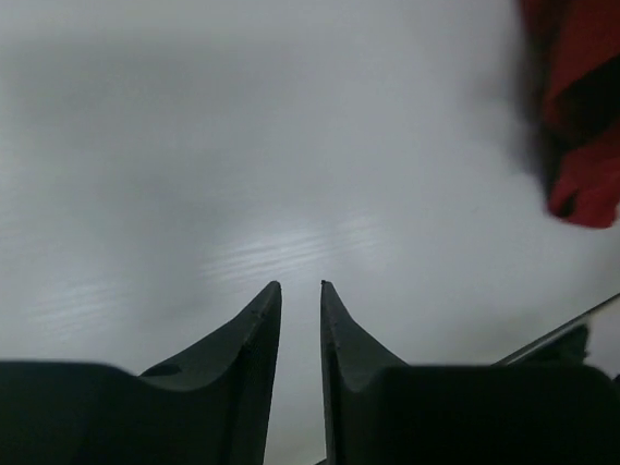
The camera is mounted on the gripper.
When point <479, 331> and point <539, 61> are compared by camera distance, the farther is point <479, 331>.
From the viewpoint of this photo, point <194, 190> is 243 mm away.
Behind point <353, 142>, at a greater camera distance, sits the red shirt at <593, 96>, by 74 mm.
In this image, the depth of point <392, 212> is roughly 329 mm.
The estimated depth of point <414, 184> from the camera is 334 mm.
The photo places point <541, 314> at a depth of 504 mm.
